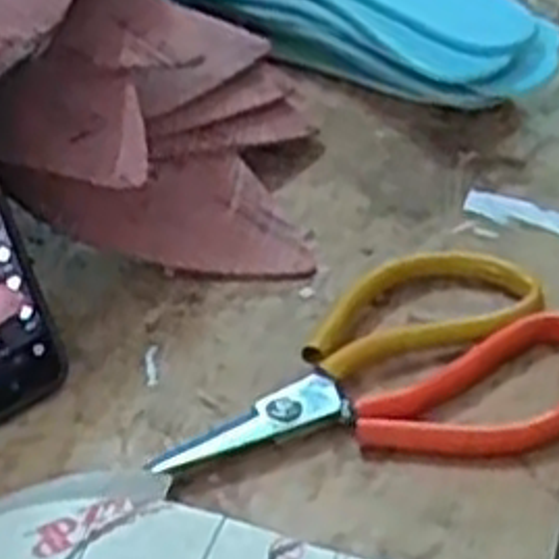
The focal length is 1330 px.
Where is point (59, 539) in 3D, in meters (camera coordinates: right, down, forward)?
(-0.075, 0.089, 0.447)

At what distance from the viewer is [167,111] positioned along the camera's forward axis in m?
0.58

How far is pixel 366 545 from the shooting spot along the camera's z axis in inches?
17.99

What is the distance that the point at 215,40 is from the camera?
2.021 ft

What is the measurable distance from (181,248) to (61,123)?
0.237 feet

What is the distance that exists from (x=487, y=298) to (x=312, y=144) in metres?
0.13

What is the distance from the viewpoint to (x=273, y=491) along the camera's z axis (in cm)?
47.5

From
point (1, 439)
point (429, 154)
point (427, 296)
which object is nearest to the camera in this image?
point (1, 439)

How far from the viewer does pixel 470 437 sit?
19.09 inches

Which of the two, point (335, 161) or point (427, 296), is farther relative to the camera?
point (335, 161)

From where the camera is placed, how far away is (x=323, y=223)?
59.3 centimetres

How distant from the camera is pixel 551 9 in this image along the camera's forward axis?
0.74 m

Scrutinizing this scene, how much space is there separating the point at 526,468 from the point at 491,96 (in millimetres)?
210

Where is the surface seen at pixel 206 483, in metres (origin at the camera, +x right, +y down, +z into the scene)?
(-0.026, 0.074, 0.478)

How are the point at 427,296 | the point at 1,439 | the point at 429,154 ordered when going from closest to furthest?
the point at 1,439
the point at 427,296
the point at 429,154

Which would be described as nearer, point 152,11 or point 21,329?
point 21,329

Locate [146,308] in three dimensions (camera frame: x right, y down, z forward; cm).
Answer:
(-5.6, 1.2, 55.6)

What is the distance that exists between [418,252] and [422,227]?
24 mm

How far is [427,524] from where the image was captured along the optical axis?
0.46m

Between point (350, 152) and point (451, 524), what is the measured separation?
227 millimetres

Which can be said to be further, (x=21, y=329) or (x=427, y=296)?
(x=427, y=296)

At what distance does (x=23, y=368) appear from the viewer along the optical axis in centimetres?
50.4

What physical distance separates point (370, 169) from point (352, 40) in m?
0.08
